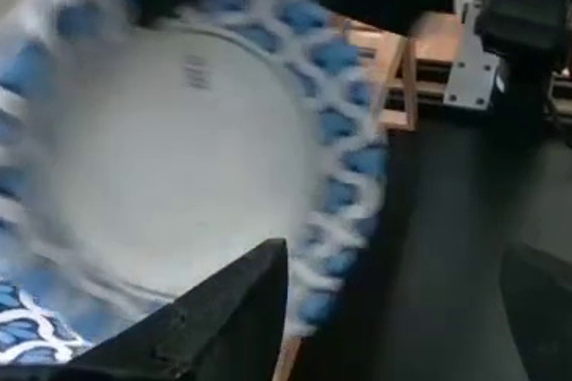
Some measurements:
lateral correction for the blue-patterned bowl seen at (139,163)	0.107 m to the left
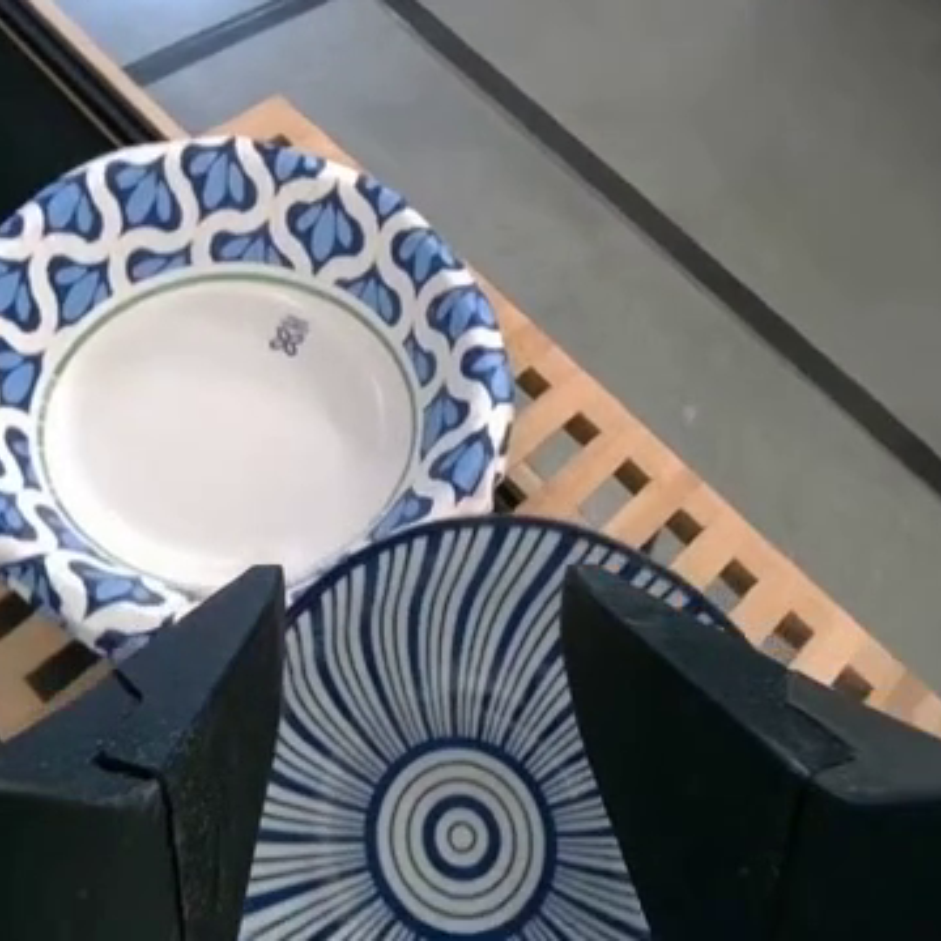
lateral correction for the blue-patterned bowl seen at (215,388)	0.068 m to the left
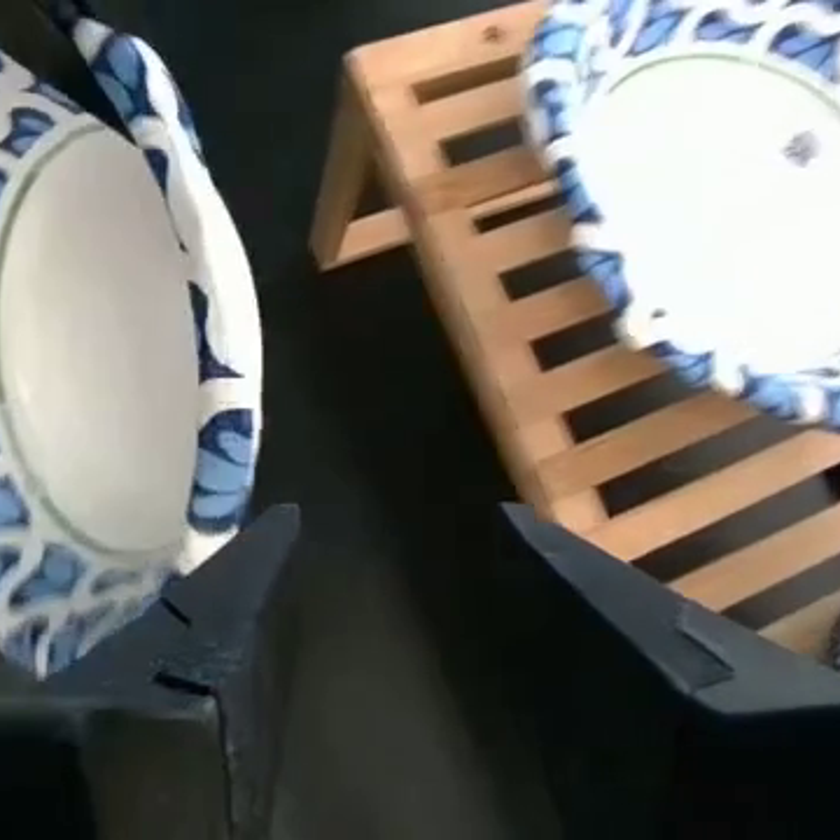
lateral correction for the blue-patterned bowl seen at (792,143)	0.161 m to the right
